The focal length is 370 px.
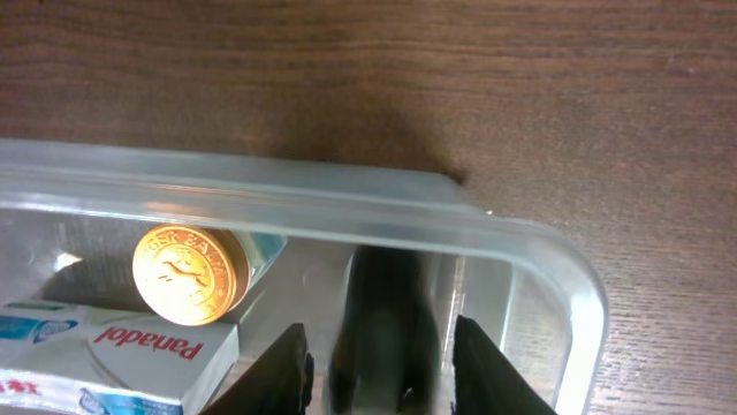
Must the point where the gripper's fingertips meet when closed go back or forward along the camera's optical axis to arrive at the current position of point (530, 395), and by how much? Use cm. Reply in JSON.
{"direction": "back", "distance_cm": 3.5}

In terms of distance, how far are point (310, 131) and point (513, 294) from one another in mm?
123

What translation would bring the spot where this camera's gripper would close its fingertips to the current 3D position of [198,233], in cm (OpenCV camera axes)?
(-5.7, -2.6, 3.2)

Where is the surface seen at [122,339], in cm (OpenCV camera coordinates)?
(-11.4, 6.3, 17.4)

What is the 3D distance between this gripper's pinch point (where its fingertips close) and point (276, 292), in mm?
107

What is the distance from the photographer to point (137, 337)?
0.578ft

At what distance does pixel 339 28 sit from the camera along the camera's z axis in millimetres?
154

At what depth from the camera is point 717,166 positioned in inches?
6.04

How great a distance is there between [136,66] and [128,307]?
0.416ft

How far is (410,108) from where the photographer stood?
16.0cm

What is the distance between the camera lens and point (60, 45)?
6.66 inches

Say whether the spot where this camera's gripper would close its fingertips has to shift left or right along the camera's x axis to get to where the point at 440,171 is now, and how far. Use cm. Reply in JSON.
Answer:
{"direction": "right", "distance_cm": 3.4}

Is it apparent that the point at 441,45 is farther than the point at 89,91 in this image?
No

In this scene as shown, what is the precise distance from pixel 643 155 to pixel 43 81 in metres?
0.272

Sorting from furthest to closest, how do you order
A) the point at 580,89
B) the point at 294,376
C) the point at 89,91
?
the point at 89,91
the point at 580,89
the point at 294,376

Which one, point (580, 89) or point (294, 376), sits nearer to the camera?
point (294, 376)

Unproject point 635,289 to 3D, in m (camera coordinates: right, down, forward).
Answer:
(0.126, 0.039, 0.172)

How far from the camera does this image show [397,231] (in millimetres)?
73

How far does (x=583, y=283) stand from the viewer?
2.77 inches

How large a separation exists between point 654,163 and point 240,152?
18.1cm

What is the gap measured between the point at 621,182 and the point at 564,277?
11.8cm

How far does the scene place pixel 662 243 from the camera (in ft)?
0.541

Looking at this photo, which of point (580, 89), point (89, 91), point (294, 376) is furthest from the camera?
point (89, 91)

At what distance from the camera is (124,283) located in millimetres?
200

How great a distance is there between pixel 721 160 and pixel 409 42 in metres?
0.138

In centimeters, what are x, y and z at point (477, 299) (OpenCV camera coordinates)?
(5.5, 4.5, 18.2)
